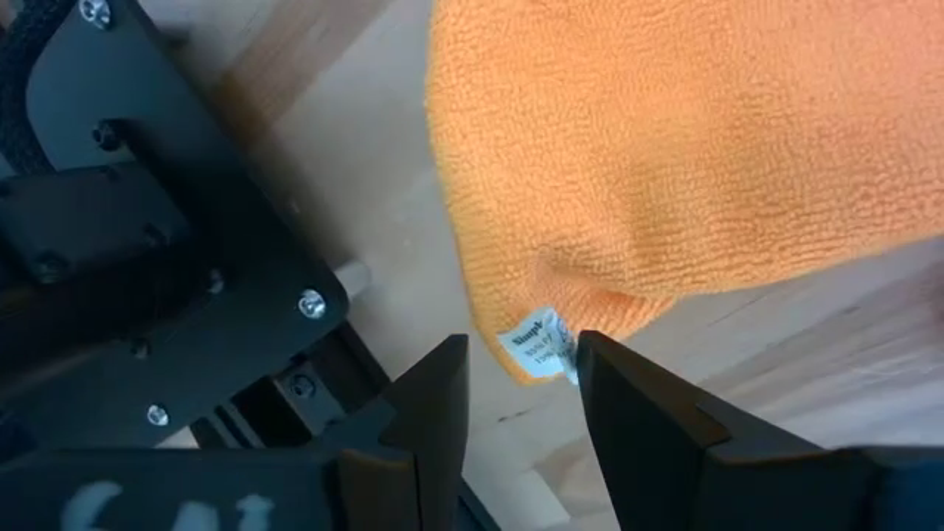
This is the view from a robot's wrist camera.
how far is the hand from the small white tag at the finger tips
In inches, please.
0.3in

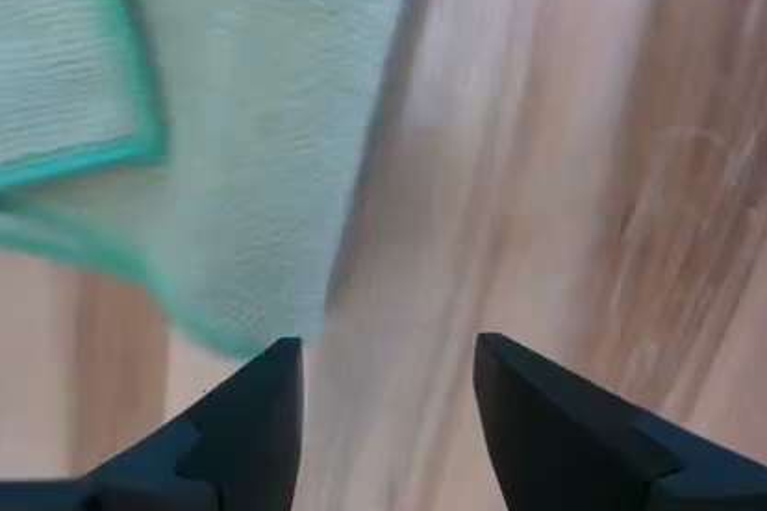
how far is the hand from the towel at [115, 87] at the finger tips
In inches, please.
3.7in

